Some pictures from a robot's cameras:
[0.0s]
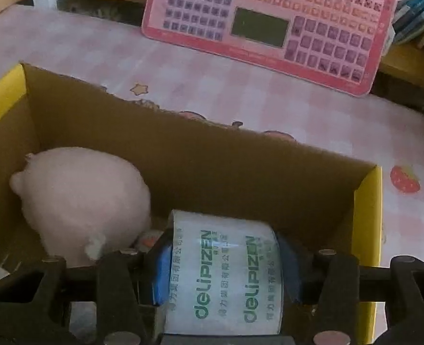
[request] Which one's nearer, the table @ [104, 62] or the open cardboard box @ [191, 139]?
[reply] the open cardboard box
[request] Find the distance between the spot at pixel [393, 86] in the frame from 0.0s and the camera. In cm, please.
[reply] 44.3cm
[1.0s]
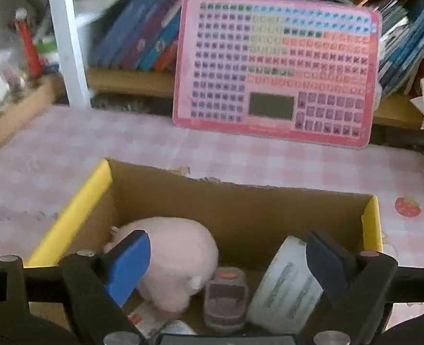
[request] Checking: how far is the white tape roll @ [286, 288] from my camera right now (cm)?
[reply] 25.1cm
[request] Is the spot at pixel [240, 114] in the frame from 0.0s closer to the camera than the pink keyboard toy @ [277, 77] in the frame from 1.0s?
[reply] yes
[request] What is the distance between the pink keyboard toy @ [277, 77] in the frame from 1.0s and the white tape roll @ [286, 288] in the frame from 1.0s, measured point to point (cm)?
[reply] 36.1cm
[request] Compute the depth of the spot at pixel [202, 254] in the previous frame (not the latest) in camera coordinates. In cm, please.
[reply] 12.1cm
